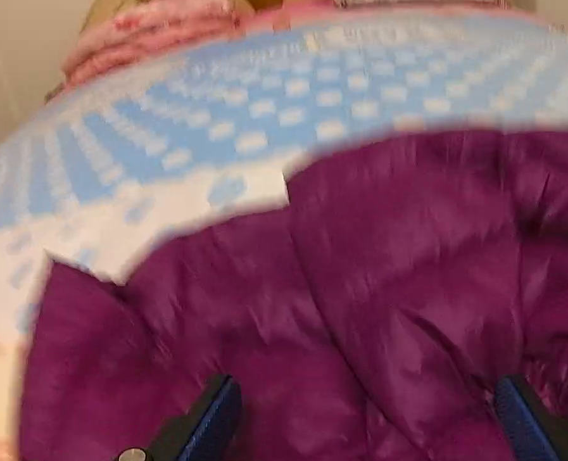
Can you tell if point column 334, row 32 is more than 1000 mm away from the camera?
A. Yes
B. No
B.
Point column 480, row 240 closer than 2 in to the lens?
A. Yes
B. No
B.
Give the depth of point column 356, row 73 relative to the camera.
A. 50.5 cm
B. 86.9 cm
A.
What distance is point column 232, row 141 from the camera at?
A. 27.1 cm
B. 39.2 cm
B.
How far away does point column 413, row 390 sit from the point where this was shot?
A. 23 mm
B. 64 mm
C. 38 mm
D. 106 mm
D.
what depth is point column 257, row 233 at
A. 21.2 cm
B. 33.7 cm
A.
